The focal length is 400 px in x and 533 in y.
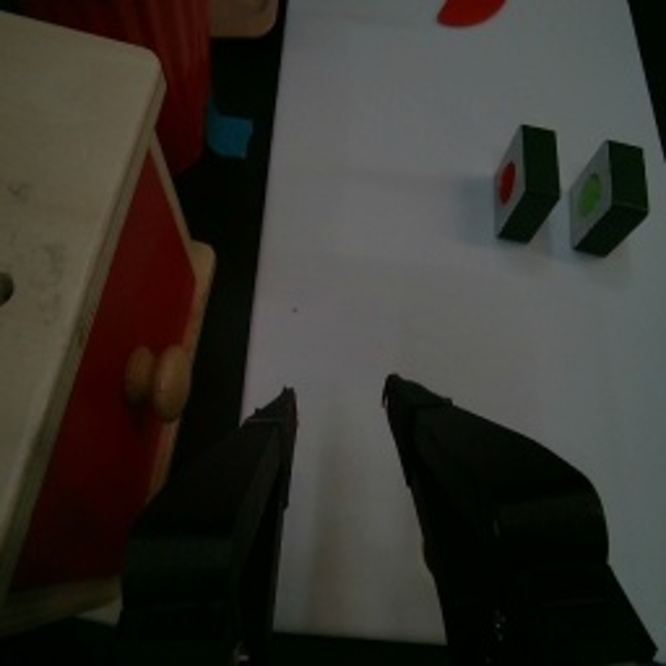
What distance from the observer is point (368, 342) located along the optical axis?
0.212 metres

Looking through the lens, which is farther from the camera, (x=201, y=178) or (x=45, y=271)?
(x=201, y=178)

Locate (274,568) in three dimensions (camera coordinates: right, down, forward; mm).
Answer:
(-16, 46, 108)

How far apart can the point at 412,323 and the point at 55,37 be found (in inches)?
6.80

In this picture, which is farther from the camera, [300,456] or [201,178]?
[201,178]

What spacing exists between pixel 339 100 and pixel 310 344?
12.6cm

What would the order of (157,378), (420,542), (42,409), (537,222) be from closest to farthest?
(42,409) → (157,378) → (420,542) → (537,222)

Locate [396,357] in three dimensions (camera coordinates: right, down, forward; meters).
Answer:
(0.033, 0.007, 0.211)

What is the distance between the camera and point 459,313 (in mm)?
220

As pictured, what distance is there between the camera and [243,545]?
0.256 feet

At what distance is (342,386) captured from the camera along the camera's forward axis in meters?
0.205

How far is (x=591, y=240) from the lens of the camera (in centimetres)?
22.7

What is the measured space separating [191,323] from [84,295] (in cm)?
9.4

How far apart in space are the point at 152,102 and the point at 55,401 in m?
0.076

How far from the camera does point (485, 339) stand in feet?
0.713

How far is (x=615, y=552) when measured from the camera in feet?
0.630

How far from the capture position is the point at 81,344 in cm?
10.9
